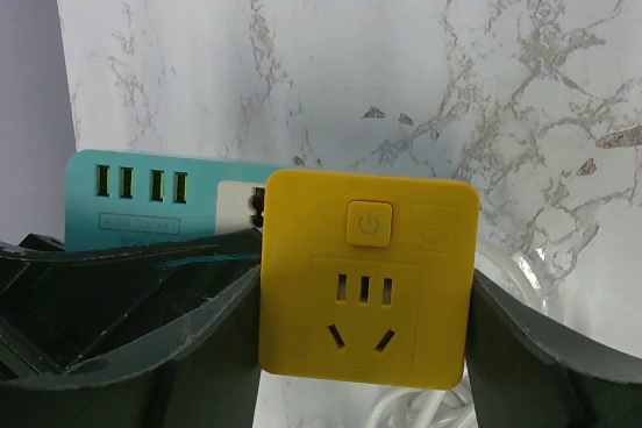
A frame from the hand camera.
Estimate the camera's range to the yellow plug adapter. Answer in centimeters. ~12.3 cm.
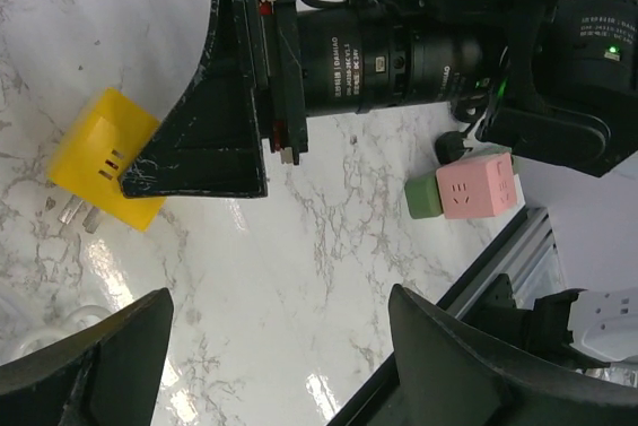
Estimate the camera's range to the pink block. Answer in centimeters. ~46.5 cm.
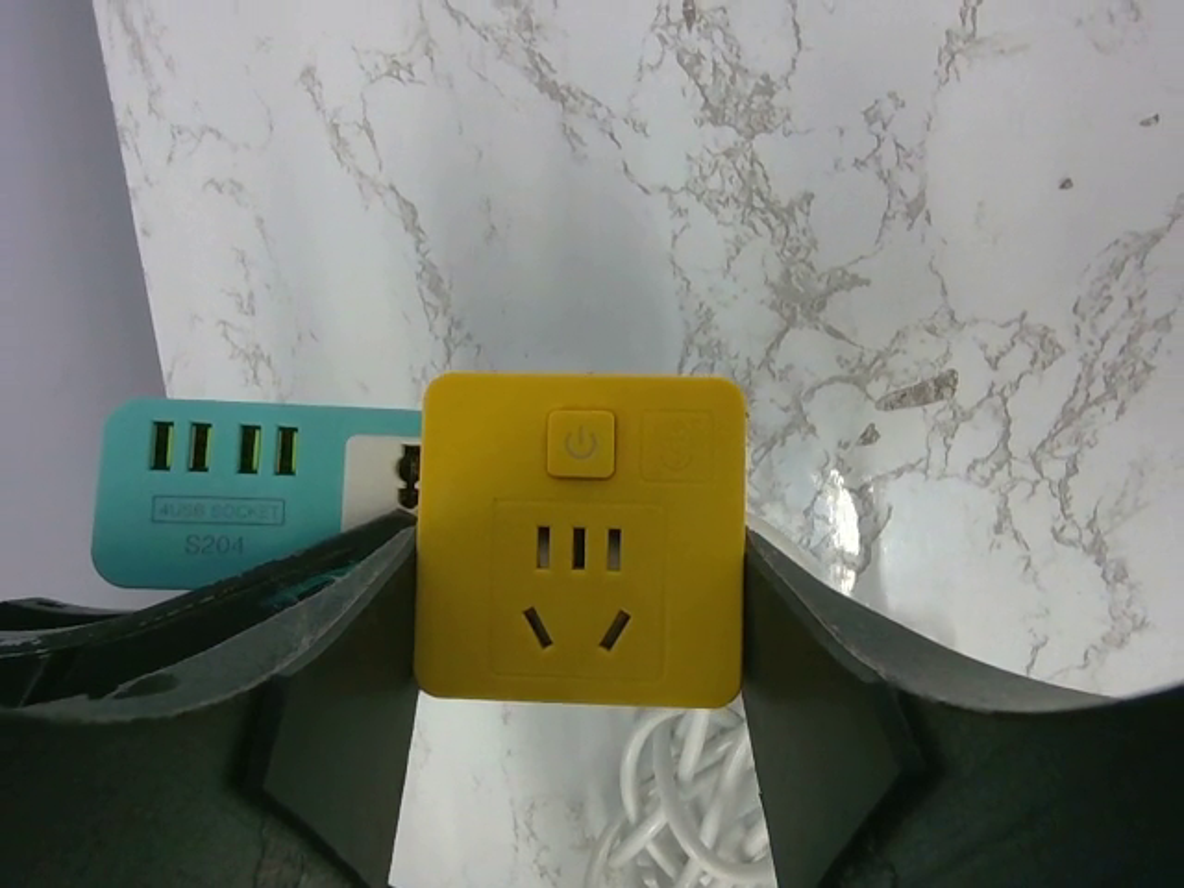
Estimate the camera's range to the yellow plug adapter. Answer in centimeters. ~12.6 cm.
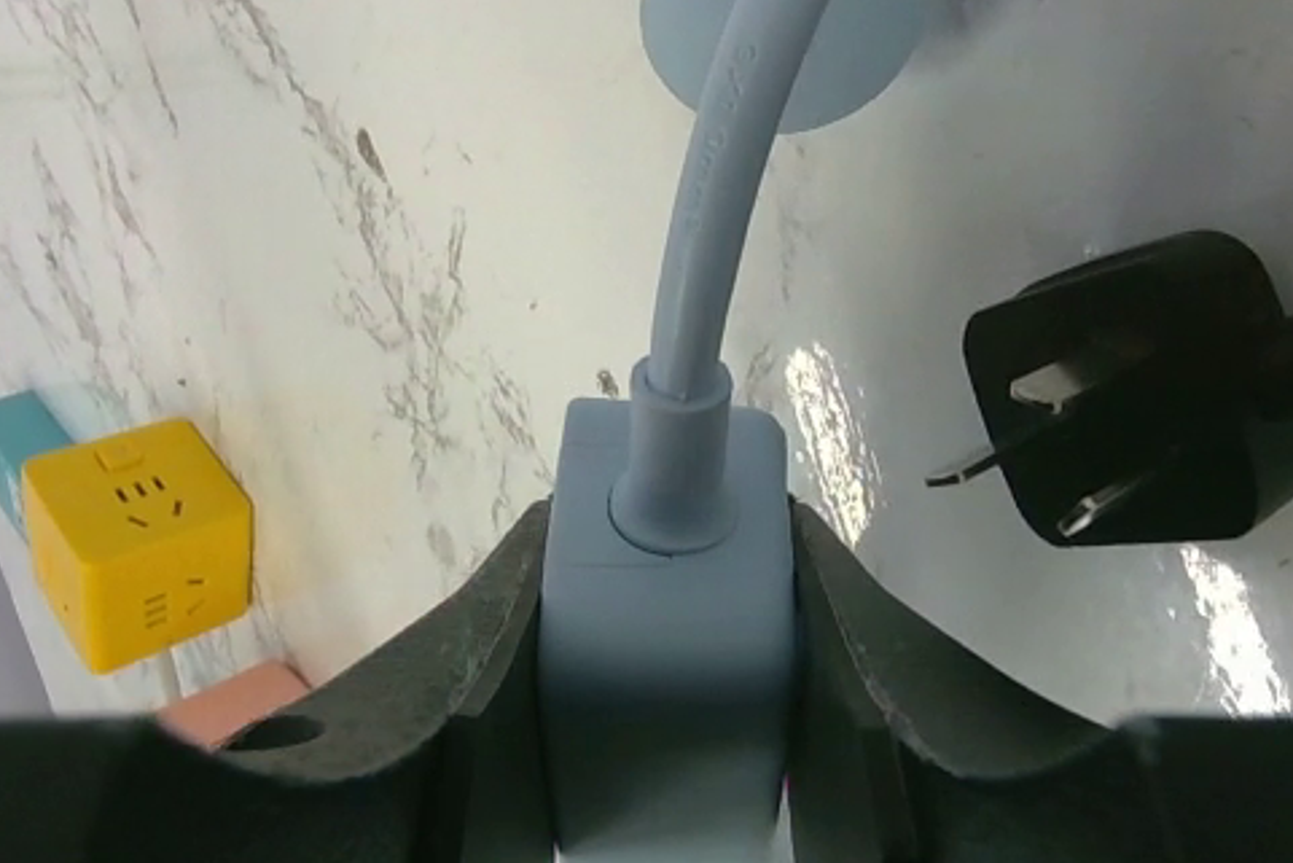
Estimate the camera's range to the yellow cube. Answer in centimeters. ~36.3 cm.
